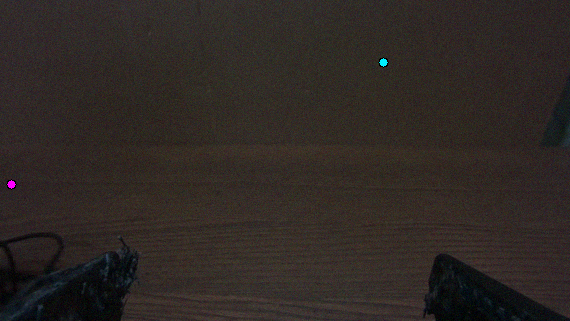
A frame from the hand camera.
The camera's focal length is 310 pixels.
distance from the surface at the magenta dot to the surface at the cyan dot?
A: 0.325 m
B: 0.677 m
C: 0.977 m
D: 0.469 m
B
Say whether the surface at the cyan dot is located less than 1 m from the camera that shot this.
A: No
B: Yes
B
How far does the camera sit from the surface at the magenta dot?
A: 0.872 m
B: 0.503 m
B
